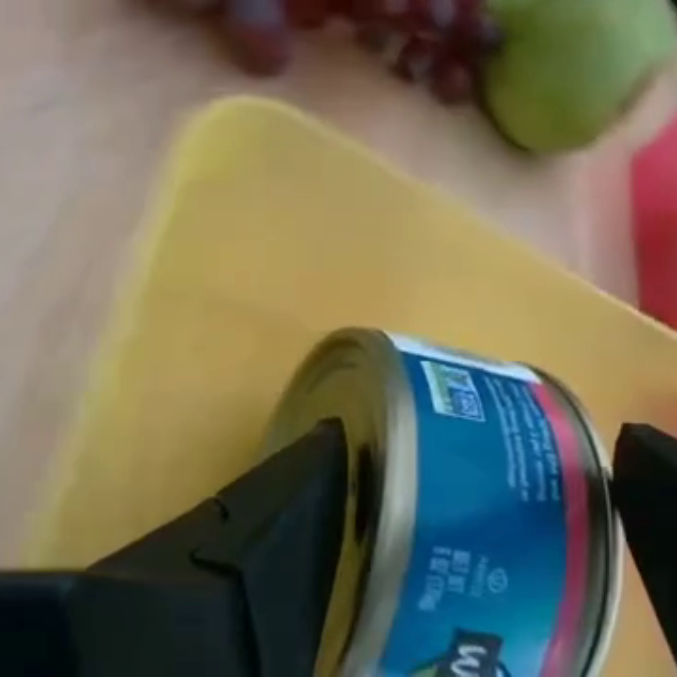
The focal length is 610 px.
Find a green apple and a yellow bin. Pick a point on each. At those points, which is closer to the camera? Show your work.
Green apple: pixel (585, 49), depth ≈ 22.8 cm
Yellow bin: pixel (299, 245), depth ≈ 18.0 cm
Comparison: 18.0 < 22.8
Closer: yellow bin
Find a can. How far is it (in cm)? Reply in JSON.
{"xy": [476, 591], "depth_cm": 8.9}
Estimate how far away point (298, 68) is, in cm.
20.1
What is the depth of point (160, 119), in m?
0.166
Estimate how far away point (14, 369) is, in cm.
12.9
